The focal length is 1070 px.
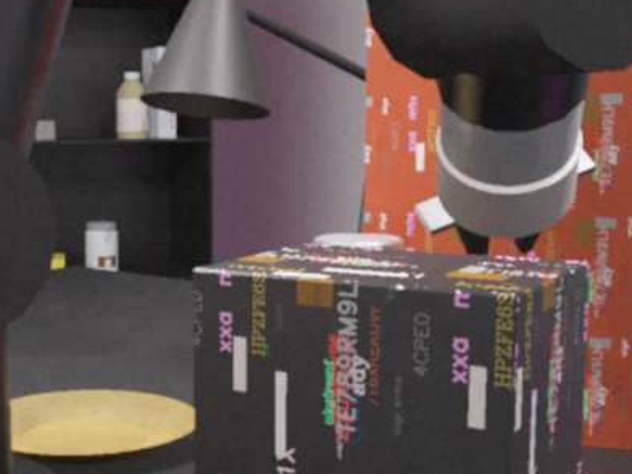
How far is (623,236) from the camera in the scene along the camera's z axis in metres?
0.729

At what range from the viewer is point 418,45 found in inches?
20.82

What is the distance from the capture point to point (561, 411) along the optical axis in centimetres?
31.2

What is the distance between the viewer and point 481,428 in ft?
0.901

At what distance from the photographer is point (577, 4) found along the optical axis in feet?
1.537

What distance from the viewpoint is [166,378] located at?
91.4 centimetres

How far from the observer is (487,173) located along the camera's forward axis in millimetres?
585

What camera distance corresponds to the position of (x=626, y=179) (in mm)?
725
